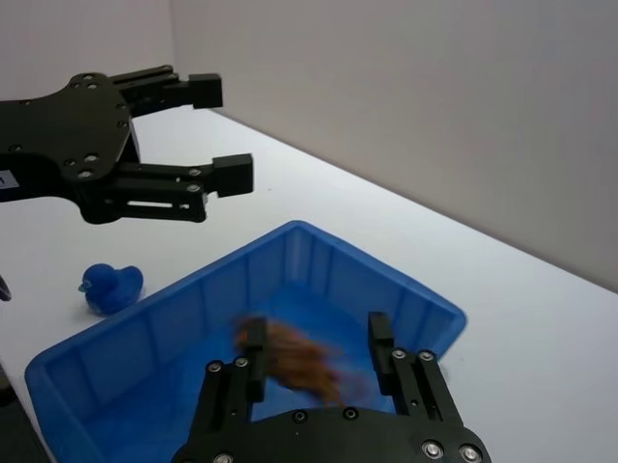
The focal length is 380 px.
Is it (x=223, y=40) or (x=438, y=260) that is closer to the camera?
(x=438, y=260)

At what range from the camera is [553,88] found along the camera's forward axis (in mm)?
398

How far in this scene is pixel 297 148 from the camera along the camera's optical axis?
0.67m

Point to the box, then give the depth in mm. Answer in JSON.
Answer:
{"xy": [193, 318], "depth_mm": 302}

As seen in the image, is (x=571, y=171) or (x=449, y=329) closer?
(x=449, y=329)

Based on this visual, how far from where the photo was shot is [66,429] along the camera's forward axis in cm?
19.3

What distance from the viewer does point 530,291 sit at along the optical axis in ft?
1.36

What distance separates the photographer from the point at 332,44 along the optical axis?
1.794 feet

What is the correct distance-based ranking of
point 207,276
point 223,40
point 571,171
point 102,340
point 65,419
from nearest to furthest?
point 65,419
point 102,340
point 207,276
point 571,171
point 223,40

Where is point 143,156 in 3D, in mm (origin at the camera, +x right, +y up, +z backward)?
(-258, 118, -594)

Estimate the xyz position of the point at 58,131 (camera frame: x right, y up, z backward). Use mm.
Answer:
(-108, 44, -163)

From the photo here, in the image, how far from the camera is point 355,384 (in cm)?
30.7

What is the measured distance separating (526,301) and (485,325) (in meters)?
0.07

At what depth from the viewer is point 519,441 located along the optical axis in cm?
27.9

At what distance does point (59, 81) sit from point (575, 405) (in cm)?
87.0

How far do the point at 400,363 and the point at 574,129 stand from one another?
391 mm

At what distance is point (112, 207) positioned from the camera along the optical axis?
16.4 cm

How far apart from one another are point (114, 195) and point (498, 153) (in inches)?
17.37
